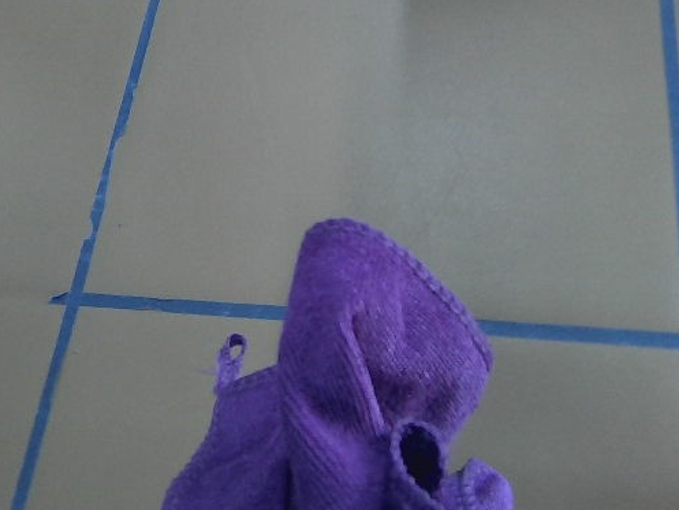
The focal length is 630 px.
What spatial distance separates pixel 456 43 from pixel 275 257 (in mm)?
211

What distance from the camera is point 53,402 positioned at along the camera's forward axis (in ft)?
1.348

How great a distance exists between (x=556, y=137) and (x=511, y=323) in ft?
0.445

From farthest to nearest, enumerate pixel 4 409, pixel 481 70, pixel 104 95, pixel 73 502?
pixel 104 95 → pixel 481 70 → pixel 4 409 → pixel 73 502

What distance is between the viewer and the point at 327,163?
0.452m

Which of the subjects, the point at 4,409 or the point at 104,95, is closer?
the point at 4,409

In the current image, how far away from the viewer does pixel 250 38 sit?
1.638ft

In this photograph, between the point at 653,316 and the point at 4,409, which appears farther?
the point at 4,409

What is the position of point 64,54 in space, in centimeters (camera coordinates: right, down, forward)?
(-22.9, -16.7, 51.7)

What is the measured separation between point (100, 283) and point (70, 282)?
0.076 feet

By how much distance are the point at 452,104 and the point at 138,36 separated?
264 millimetres

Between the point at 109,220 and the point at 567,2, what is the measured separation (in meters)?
0.374

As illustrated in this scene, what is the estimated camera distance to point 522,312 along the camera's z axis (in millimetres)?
398

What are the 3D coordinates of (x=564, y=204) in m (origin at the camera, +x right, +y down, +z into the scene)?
(0.147, -0.033, 0.420)

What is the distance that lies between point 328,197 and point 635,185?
0.661 ft

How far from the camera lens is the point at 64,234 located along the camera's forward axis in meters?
0.456

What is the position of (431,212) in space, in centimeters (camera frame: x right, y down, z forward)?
(6.2, -2.9, 42.9)

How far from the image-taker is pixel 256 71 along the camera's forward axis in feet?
1.599

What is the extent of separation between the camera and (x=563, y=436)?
37.0cm

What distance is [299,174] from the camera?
451 mm

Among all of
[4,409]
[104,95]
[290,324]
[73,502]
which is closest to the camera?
[290,324]

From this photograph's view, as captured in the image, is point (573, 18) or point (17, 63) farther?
point (17, 63)

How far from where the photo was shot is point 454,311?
0.141 m
